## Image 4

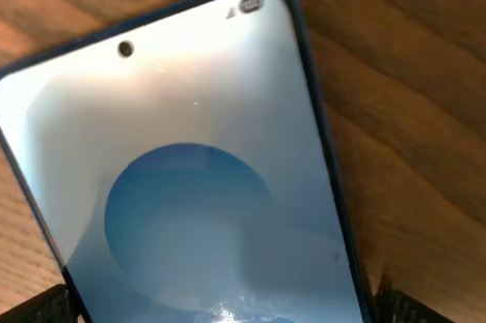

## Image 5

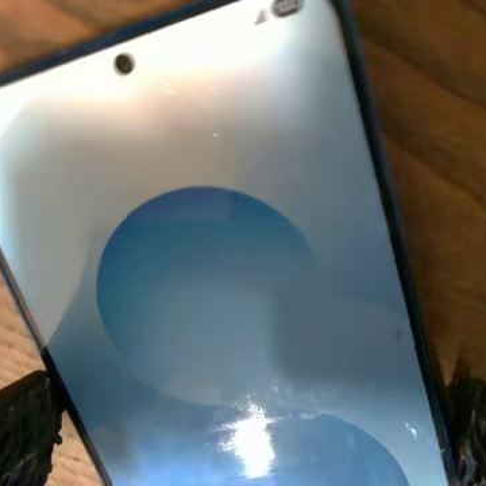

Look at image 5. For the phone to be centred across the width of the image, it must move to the right.
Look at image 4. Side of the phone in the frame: left.
